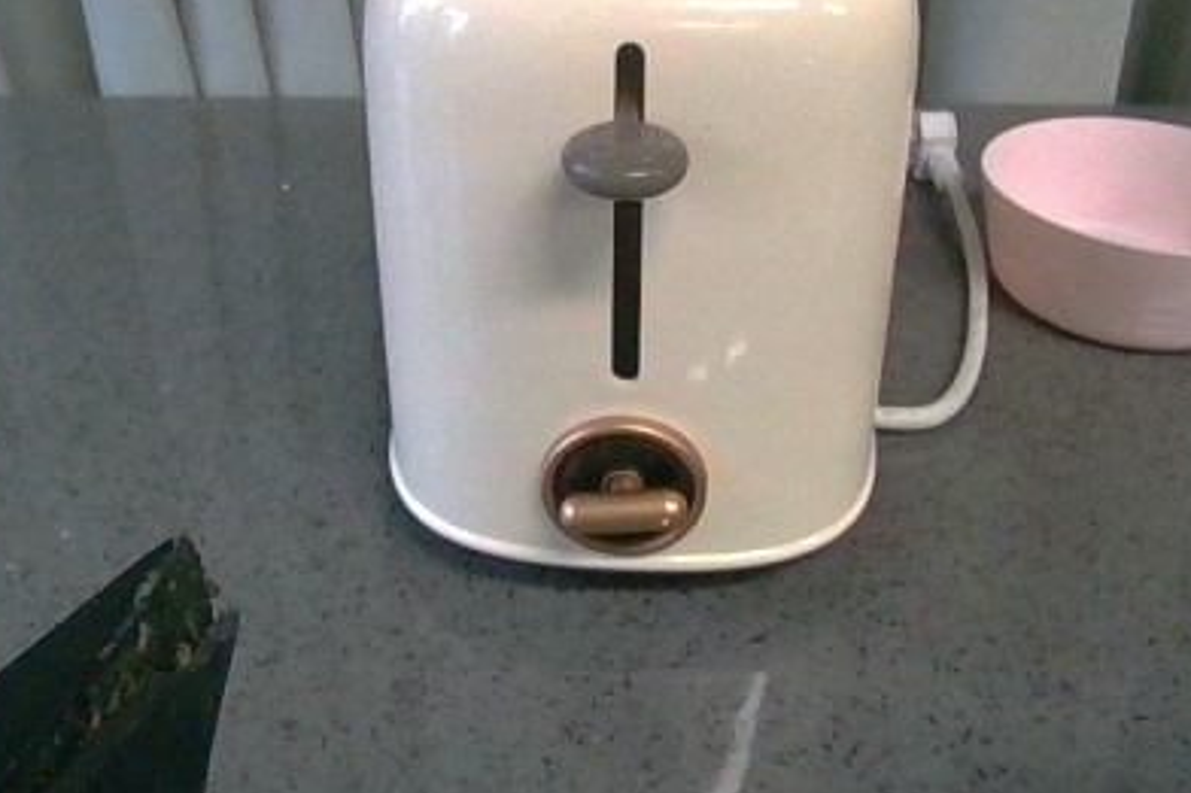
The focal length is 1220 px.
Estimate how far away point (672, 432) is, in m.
0.275
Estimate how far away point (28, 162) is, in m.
0.554
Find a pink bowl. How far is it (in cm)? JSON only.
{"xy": [1174, 199], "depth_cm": 47.6}
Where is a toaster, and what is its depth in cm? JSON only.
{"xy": [639, 116], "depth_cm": 24.2}
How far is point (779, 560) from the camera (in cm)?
32.0
